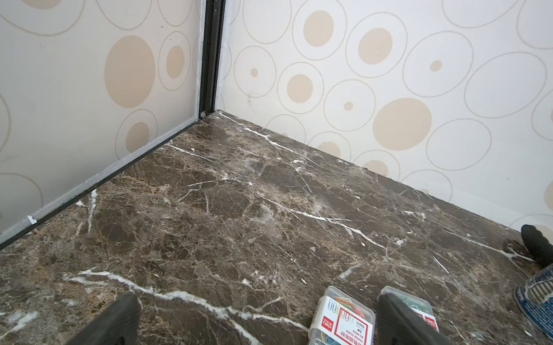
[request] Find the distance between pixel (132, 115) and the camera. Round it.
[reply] Roughly 40 centimetres.
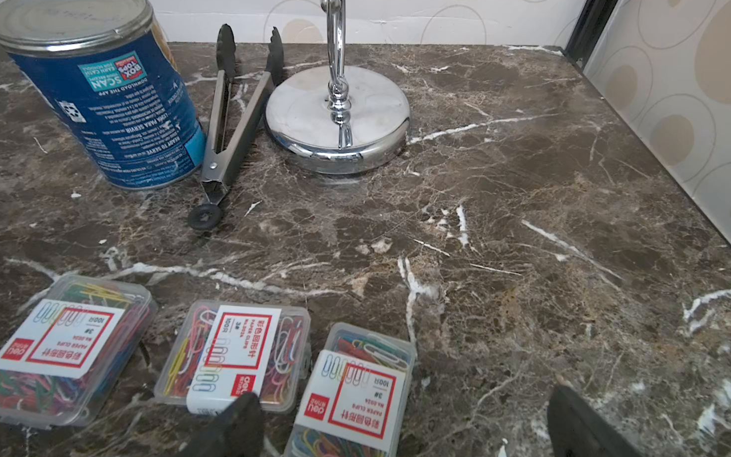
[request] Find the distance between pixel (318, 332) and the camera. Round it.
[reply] Roughly 22 centimetres.
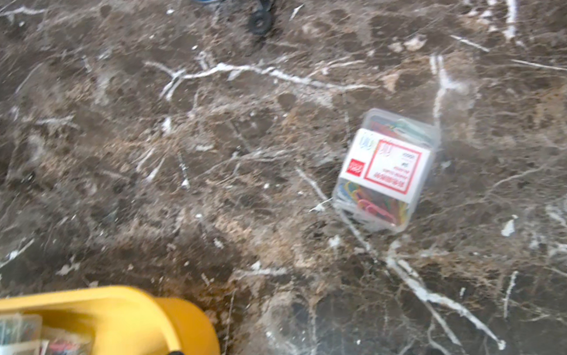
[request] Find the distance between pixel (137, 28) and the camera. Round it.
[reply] Roughly 33 centimetres.
